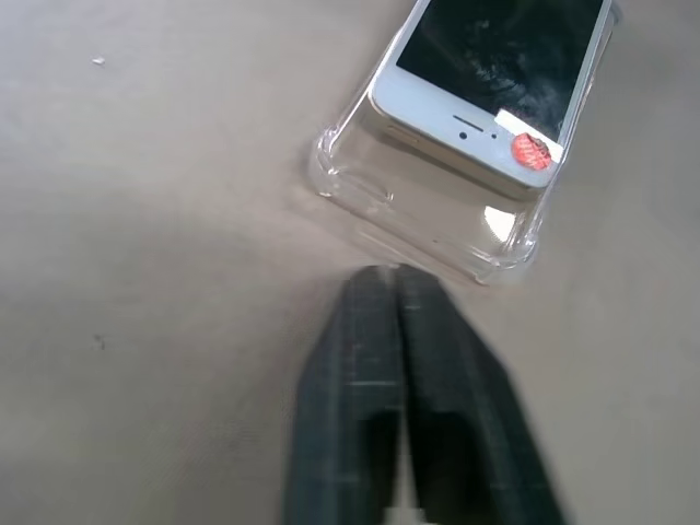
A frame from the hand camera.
[INFO] the round red sticker seen at (531, 152) span across (centimeters): 1.2
[INFO] lens-to-phone seen at (479, 84) distance (centimeters): 11.9
[INFO] distance the phone seen at (479, 84) to the round red sticker seen at (531, 152) (centimeters): 2.4
